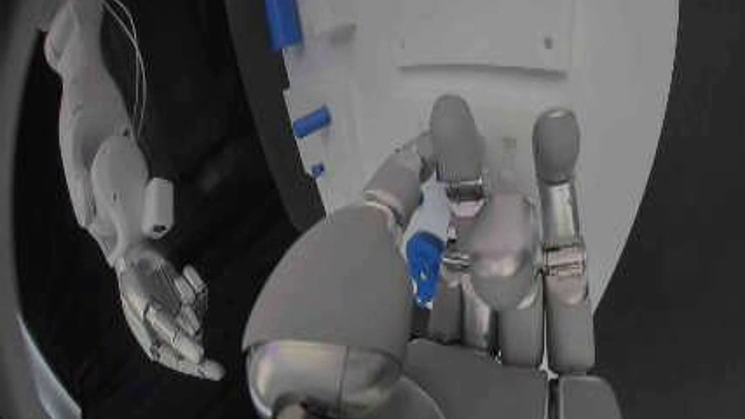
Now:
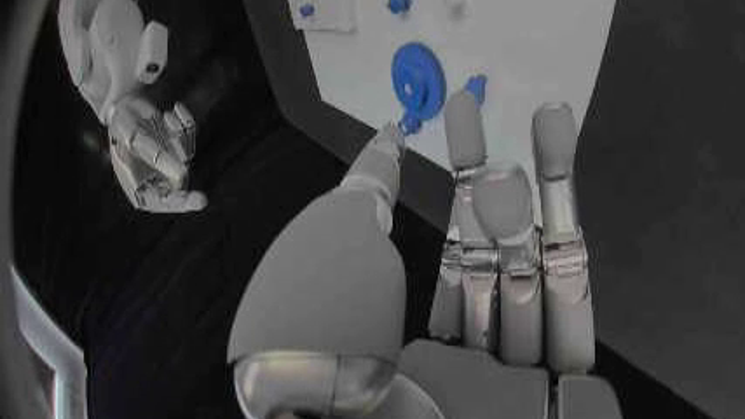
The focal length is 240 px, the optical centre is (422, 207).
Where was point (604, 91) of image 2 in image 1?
[612, 309]
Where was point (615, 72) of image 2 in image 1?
[624, 296]
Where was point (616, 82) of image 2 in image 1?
[624, 303]
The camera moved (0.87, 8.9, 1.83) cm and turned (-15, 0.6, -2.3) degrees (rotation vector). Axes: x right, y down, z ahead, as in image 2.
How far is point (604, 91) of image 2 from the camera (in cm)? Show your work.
Match in image 1: (612, 309)
Lens distortion: too large to triangulate
Estimated depth ≈ 12.6 cm
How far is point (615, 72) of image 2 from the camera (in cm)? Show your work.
Match in image 1: (624, 296)
Lens distortion: too large to triangulate
Estimated depth ≈ 11.4 cm
